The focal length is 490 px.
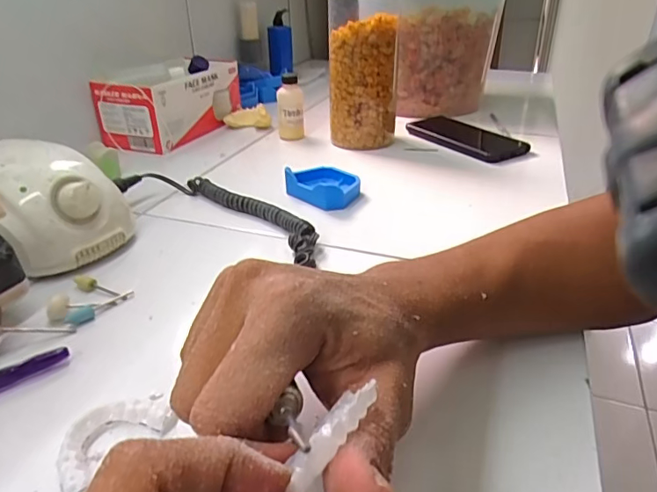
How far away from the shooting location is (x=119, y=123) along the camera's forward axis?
0.647 m

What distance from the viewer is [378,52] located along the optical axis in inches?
23.27

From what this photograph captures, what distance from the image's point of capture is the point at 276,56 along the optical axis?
104.1cm

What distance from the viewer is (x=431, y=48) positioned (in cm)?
73.1

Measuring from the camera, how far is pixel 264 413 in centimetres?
16.7

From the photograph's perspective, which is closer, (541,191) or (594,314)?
(594,314)

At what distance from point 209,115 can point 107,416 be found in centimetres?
54.9

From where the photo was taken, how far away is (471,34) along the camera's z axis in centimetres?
73.5

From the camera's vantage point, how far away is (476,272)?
271 mm

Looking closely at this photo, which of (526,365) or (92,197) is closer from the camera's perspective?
(526,365)

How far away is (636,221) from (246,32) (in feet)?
2.708

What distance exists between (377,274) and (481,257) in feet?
0.226

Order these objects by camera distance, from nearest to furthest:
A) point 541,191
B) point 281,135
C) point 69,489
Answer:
point 69,489
point 541,191
point 281,135

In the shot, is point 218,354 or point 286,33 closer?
point 218,354

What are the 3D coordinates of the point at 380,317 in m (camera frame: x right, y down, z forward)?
(0.021, 0.030, 0.204)

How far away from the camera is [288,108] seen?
675 millimetres

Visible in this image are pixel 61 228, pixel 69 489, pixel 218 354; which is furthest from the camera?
pixel 61 228

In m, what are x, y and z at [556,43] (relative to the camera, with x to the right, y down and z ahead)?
(0.845, -0.752, 1.830)

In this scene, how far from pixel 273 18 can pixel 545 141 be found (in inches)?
25.80

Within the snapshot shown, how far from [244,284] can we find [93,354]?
175 millimetres

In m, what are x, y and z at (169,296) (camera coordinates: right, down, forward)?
(-0.119, 0.038, 0.369)

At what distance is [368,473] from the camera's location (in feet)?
0.447

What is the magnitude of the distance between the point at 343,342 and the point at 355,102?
482 mm
